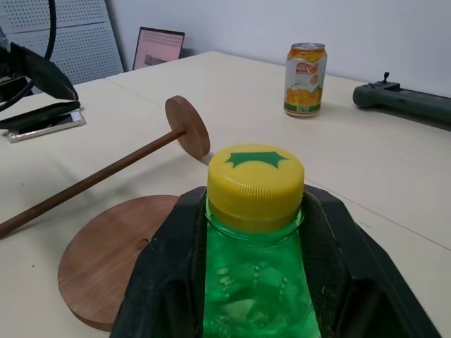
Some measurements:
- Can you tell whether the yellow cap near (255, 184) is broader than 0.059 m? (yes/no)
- no
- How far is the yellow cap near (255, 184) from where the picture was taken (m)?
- 0.071 m
